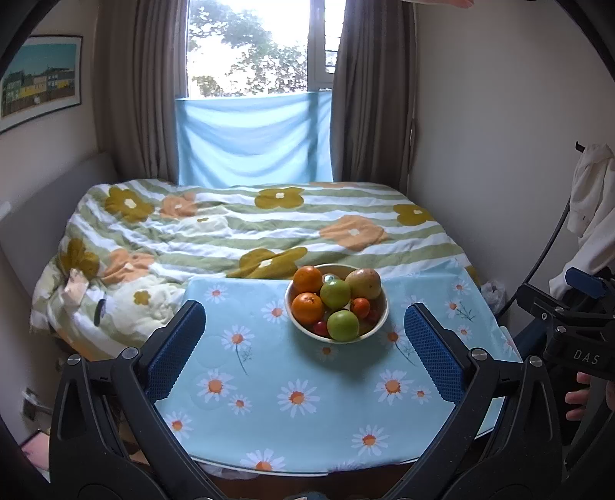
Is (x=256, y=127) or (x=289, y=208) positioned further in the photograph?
(x=256, y=127)

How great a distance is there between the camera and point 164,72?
1015 mm

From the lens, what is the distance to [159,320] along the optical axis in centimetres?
60.6

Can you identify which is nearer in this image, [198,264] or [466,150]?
[198,264]

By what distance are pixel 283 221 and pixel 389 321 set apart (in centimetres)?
73.7

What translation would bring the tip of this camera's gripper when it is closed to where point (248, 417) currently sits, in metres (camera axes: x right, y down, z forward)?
(-0.085, 0.233, 0.133)

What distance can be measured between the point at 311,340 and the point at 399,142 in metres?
1.48

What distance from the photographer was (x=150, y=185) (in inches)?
49.78

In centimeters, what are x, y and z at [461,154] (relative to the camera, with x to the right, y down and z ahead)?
(79.2, -41.4, 97.6)

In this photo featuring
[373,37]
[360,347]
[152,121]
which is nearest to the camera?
[360,347]

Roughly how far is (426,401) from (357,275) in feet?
0.87

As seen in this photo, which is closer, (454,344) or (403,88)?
(454,344)

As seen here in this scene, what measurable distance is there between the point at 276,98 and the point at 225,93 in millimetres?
358

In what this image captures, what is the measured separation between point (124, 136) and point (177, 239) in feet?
3.08

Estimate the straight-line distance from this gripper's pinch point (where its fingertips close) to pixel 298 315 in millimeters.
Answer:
280

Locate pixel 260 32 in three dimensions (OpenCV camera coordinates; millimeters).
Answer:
(-311, -1360, 1142)

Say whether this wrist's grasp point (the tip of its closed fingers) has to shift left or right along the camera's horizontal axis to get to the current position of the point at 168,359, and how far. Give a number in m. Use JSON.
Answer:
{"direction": "left", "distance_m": 0.052}

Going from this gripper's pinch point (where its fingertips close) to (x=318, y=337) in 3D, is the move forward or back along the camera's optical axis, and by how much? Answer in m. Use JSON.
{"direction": "forward", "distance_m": 0.226}

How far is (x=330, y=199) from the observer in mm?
1242

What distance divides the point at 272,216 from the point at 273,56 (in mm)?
1130

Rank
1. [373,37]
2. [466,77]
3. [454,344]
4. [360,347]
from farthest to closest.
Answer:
[373,37] → [466,77] → [360,347] → [454,344]

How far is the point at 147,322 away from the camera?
0.58m

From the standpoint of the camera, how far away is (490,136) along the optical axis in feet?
2.46

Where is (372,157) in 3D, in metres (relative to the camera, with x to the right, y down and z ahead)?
(0.455, -0.531, 1.524)

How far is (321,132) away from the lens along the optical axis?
1.54 metres

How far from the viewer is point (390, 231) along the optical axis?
100.9 cm

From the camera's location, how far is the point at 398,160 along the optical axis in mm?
1511
